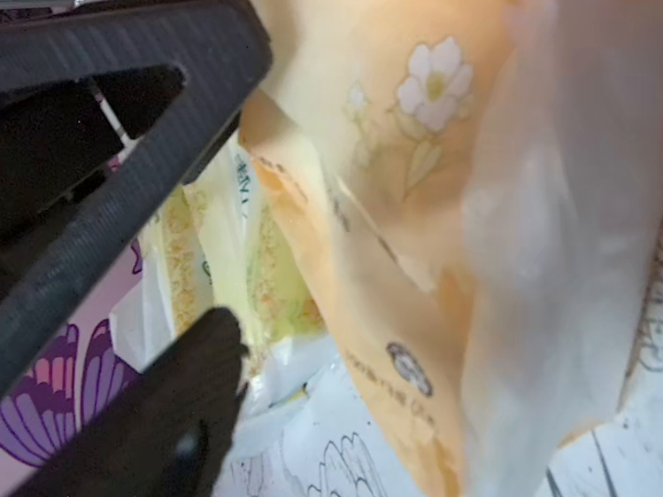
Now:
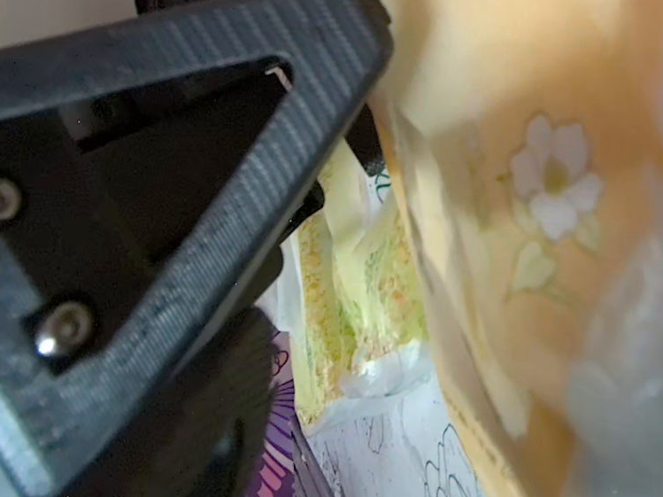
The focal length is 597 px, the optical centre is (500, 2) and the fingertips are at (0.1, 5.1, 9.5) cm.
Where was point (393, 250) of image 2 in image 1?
[260, 257]
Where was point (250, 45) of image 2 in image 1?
[146, 54]
